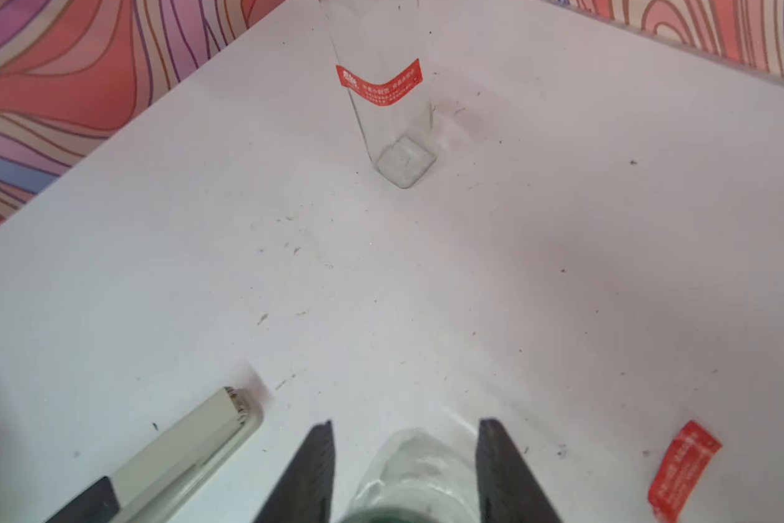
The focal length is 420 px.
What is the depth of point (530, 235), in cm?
37.4
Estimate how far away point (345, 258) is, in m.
0.388
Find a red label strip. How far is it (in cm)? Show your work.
Pixel: (682, 464)
Opposite edges: (660, 522), (703, 427)
Size in pixels = √((703 - 660)² + (522 - 427)²) = 104 px
Real size ≈ 6.3 cm
Distance from the camera = focal length · real size / size in pixels = 420 · 6.3 / 104 = 25.4 cm
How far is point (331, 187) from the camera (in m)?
0.432
